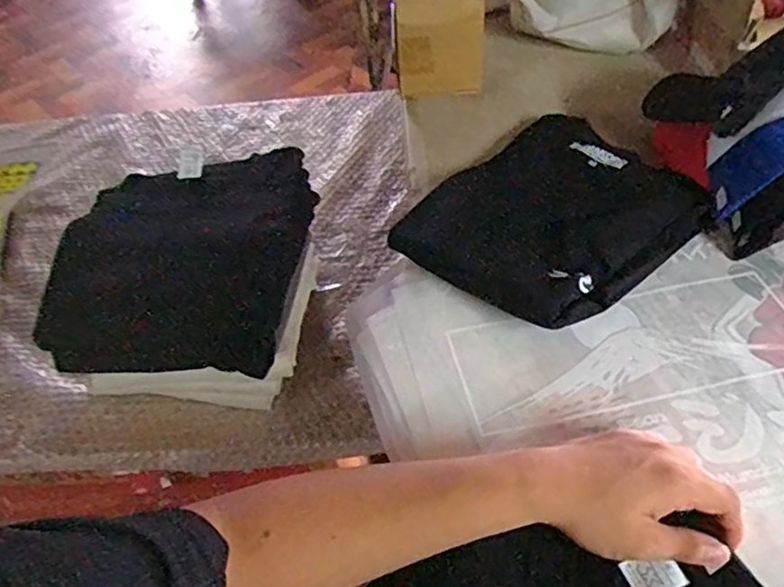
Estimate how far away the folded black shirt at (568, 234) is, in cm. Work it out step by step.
Endpoints: (388, 243), (709, 202)
True size ≈ 31.5 cm
Apparent size = √((709 - 388)² + (243 - 202)²) = 324 px
Focal length ≈ 620 px
Depth = focal length · true size / apparent size = 620 · 31.5 / 324 = 60.3 cm
